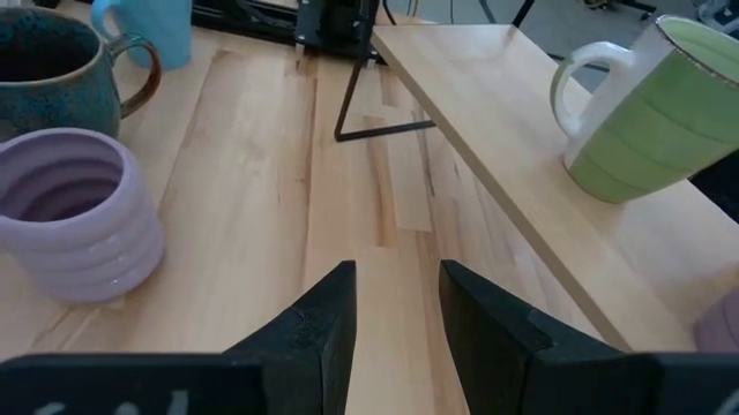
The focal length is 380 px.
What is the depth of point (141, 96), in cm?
35.9
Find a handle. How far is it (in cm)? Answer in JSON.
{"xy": [127, 40], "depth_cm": 31.8}
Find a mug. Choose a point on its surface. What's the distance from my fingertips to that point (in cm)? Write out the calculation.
Where the fingertips would meet: pixel (403, 274), depth ~ 10.9 cm
Mug: pixel (652, 130), depth ~ 22.4 cm
Ahead = object depth - fingertip depth = 22.4 - 10.9 = 11.5 cm
Right of the fingertips ~ 16.3 cm
Down from the fingertips ~ -6.7 cm
Straight-line distance = sqrt(ahead**2 + right**2 + down**2) = sqrt(11.5**2 + 16.3**2 + (-6.7)**2) = 21.0 cm
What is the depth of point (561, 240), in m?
0.245
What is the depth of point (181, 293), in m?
0.303
